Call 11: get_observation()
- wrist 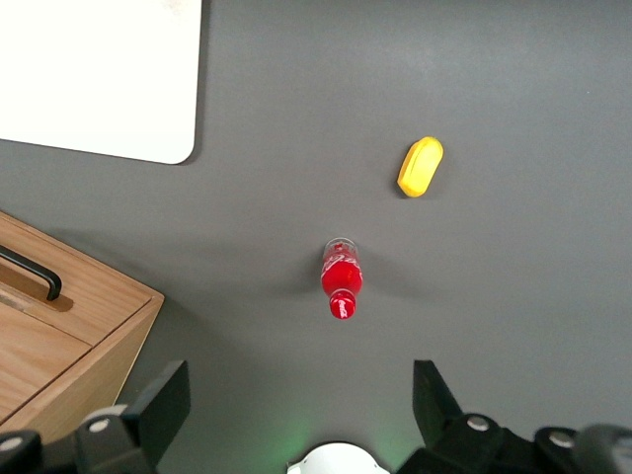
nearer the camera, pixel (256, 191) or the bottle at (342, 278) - the bottle at (342, 278)
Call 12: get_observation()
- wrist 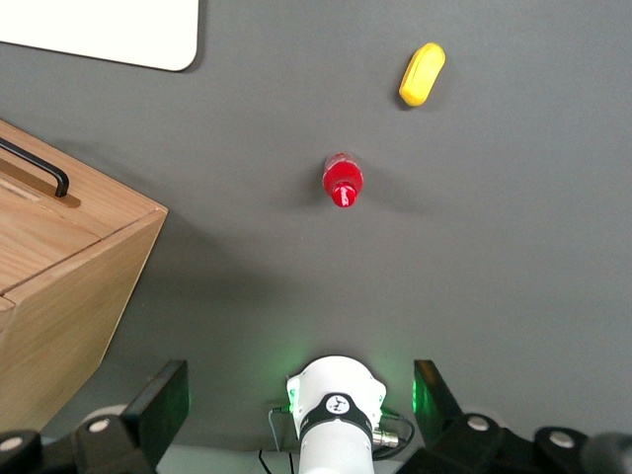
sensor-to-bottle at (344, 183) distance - 41.7 cm
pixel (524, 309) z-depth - 67.1 cm
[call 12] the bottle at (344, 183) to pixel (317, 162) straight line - 18.5 cm
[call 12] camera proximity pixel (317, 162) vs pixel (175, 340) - pixel (317, 162)
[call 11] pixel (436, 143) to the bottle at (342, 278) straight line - 21.9 cm
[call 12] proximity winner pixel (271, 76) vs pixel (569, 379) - pixel (271, 76)
